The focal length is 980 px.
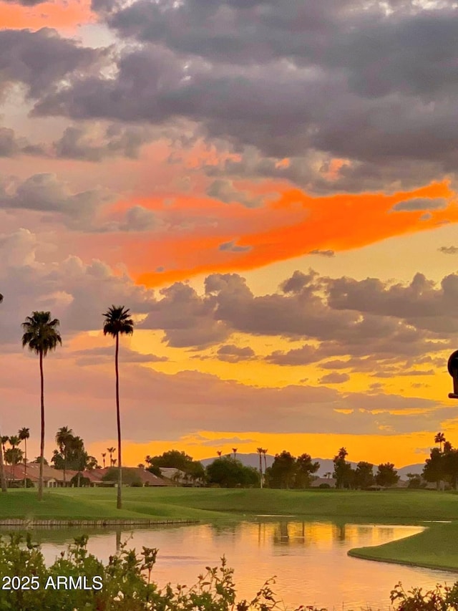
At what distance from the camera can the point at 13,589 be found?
545 inches

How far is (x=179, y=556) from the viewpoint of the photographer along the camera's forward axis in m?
58.2

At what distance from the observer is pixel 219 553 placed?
6209 cm

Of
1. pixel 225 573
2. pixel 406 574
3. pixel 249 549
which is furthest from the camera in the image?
pixel 249 549

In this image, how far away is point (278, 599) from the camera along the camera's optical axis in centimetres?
3981

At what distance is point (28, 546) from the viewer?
14.3 metres

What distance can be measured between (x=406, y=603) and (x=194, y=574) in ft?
110

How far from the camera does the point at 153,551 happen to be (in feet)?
46.1

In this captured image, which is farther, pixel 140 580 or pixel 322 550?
pixel 322 550

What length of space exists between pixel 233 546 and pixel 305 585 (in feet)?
80.2

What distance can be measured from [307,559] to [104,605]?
4802cm

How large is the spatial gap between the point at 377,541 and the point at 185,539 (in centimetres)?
1622

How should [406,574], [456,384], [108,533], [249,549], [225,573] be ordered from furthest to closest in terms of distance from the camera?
[108,533]
[249,549]
[406,574]
[225,573]
[456,384]

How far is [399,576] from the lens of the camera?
4869 centimetres

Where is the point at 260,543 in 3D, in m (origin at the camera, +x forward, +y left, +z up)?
(71.94, -2.35, -17.51)

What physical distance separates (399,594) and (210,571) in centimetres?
389

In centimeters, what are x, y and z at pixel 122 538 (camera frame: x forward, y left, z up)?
(7225, 787, -1722)

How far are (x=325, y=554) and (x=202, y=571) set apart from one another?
1635 cm

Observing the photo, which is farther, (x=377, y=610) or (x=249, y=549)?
(x=249, y=549)

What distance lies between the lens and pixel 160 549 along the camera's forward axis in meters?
64.0

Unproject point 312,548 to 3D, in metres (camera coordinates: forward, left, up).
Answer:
(68.81, -5.88, -17.11)

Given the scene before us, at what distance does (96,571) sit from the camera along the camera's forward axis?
1383 cm

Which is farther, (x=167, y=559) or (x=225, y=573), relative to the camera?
(x=167, y=559)
